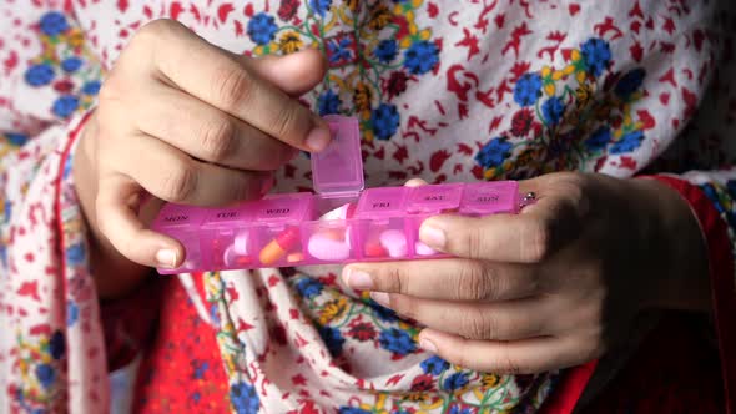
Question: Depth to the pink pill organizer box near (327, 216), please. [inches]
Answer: I'd say 16.2 in.

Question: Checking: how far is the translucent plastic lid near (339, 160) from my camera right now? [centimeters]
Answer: I'd estimate 43.4 cm.

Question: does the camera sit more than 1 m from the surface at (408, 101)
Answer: no

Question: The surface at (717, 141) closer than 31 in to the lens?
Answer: yes

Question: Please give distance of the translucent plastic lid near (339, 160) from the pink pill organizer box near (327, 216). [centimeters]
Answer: 3.2 cm or so.

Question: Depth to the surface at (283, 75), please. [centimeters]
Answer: The camera is 41.2 cm from the surface at (283, 75).

